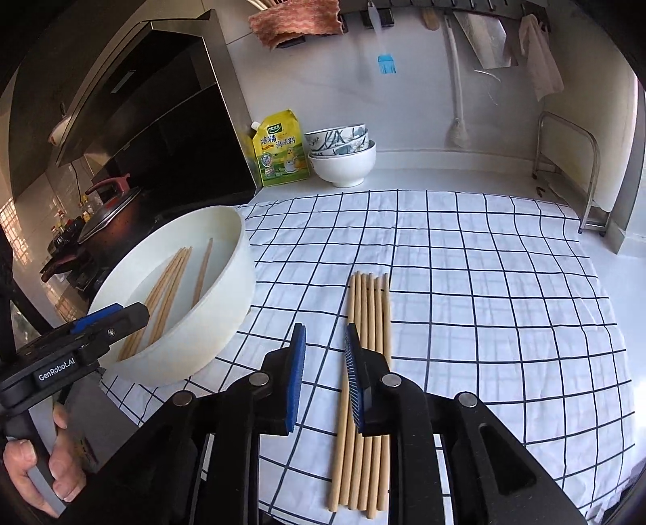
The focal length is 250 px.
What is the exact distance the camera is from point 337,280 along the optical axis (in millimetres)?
289

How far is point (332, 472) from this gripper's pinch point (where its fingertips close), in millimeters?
113

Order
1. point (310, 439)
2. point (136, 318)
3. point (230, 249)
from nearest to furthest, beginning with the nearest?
point (136, 318)
point (310, 439)
point (230, 249)

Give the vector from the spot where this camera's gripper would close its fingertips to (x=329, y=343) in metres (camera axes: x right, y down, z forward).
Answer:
(0.004, 0.029, 0.103)

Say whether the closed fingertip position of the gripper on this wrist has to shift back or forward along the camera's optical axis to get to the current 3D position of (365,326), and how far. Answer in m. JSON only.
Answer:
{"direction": "forward", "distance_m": 0.103}

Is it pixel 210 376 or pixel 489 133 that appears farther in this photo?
pixel 489 133

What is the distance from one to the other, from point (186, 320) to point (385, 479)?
20.2 centimetres

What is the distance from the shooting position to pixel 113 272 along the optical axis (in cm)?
31.0

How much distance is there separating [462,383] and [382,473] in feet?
0.323

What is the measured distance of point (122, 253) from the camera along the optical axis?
14.85 inches

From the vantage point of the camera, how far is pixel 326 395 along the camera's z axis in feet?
0.639

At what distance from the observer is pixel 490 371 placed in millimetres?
170

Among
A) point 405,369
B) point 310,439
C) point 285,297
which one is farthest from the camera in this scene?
point 285,297

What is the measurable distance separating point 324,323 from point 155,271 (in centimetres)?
33.6

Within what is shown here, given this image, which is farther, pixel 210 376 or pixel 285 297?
pixel 285 297

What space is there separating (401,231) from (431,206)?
0.070 meters

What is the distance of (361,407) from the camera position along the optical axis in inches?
2.78

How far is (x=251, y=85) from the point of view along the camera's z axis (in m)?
0.439

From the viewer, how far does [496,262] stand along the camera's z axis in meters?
0.252

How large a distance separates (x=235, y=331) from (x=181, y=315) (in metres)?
0.086

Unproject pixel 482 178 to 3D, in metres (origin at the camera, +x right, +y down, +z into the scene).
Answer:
(0.325, -0.199, 0.408)

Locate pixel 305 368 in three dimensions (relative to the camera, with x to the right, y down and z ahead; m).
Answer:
(-0.018, 0.085, 0.218)

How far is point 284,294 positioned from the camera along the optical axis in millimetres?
294

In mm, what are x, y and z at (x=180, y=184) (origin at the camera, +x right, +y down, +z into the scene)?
(-421, -265, 602)

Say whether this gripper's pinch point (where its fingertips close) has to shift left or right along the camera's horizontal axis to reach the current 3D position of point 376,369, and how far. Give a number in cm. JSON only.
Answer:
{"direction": "right", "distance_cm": 1.8}

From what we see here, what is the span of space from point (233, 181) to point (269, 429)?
1.990 feet

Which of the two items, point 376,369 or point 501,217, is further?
point 501,217
